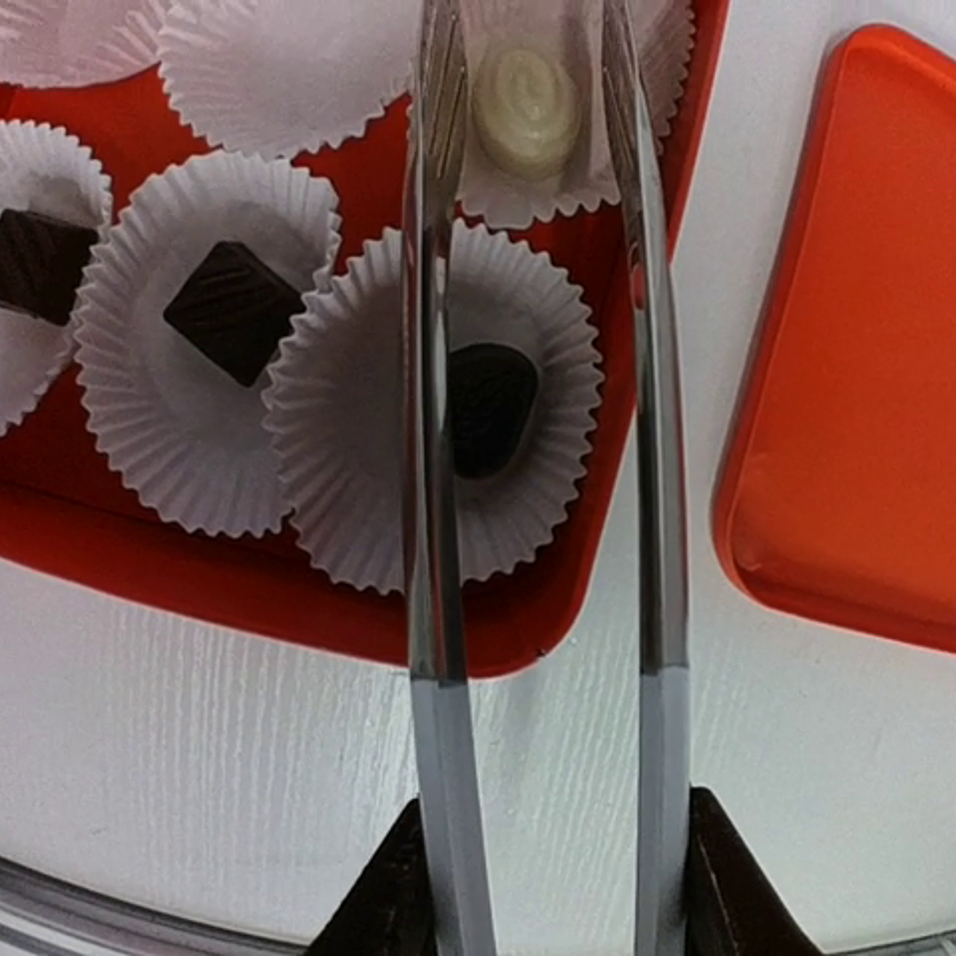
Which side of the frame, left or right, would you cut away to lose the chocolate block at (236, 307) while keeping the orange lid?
left

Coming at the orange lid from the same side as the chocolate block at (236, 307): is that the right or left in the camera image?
left

